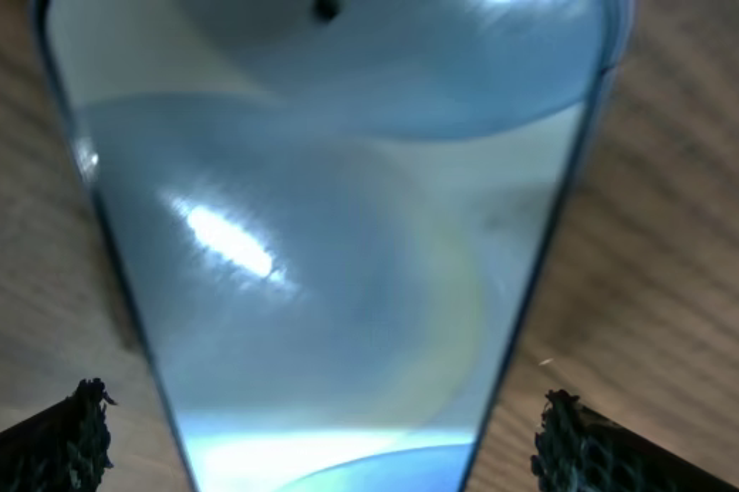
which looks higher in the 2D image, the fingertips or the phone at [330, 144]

the phone at [330, 144]

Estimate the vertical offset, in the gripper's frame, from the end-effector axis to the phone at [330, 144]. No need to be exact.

5 cm up

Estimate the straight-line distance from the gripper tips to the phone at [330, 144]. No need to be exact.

about 6 cm

